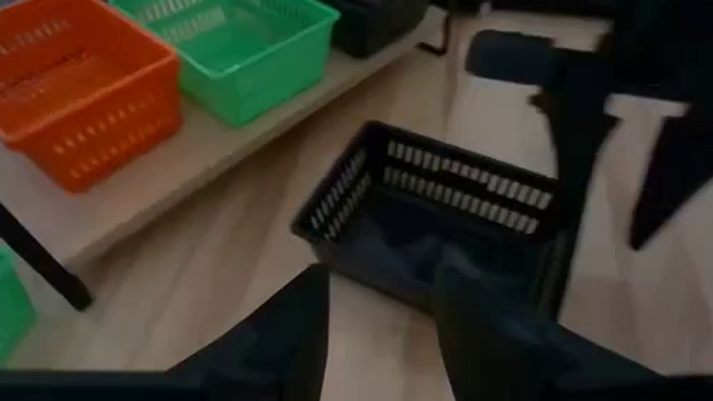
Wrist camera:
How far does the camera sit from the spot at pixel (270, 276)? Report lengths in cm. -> approximately 30.9cm
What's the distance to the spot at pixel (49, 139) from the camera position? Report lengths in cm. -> approximately 25.2cm
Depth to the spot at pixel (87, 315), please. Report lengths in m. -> approximately 0.289m
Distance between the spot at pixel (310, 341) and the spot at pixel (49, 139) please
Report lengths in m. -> approximately 0.248m
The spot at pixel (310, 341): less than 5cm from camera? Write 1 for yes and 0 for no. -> 0
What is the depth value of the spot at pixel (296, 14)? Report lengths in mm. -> approximately 369mm
